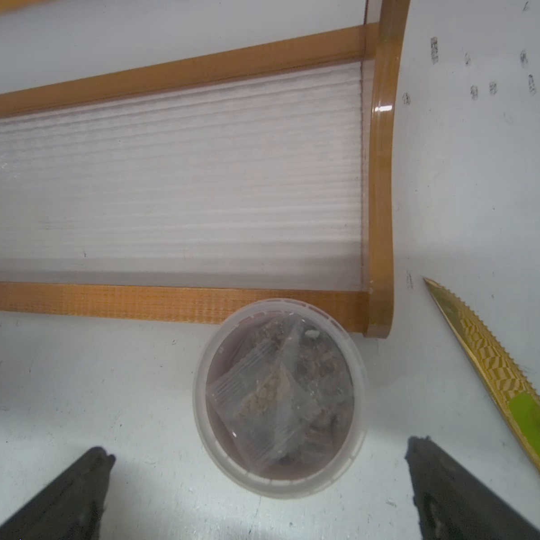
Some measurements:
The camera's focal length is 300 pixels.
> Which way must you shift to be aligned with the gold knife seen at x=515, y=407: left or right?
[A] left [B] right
[B] right
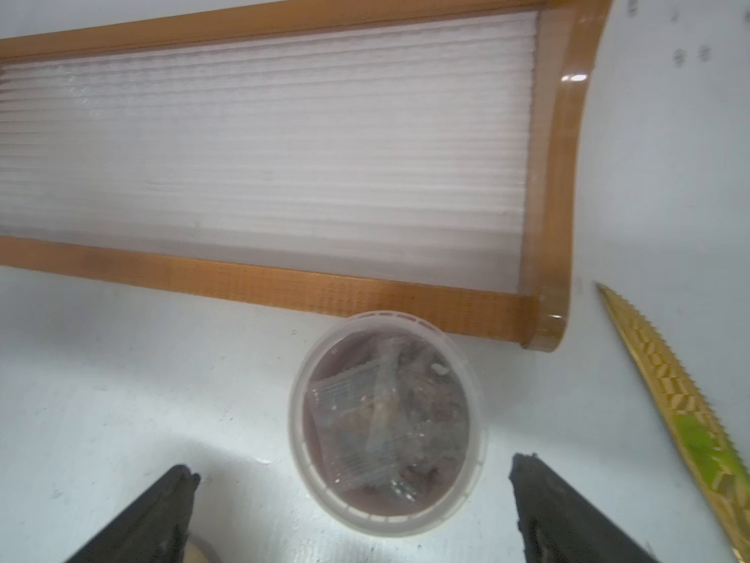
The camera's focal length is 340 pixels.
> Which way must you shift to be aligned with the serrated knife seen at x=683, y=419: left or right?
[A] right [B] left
[A] right
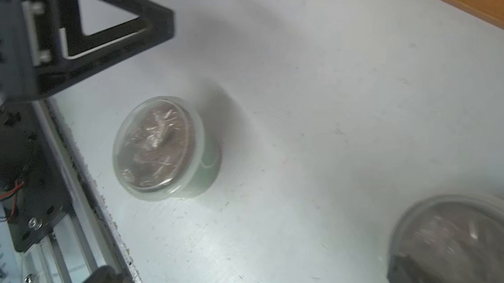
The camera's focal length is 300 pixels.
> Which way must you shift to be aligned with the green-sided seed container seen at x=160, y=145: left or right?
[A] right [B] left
[B] left
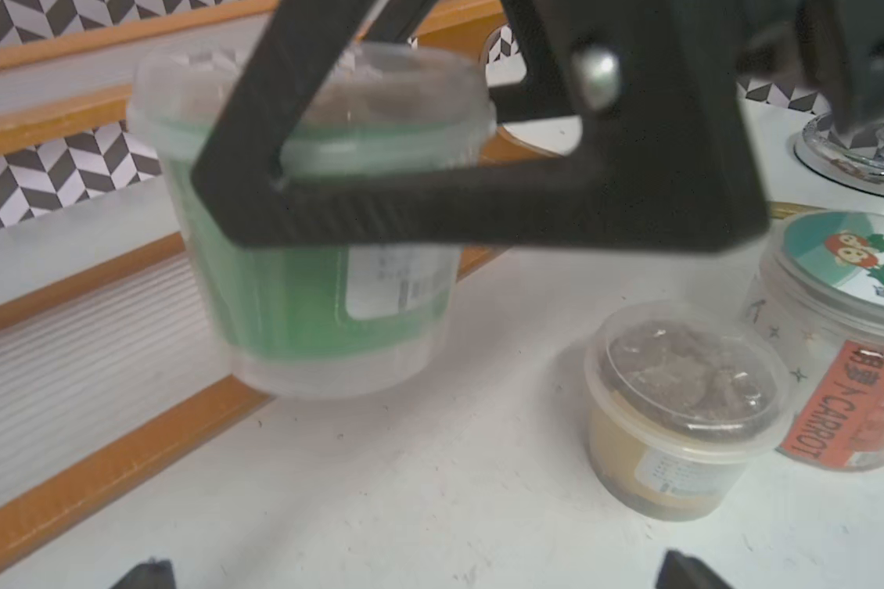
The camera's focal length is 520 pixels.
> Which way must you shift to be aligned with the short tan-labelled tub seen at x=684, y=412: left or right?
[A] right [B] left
[A] right
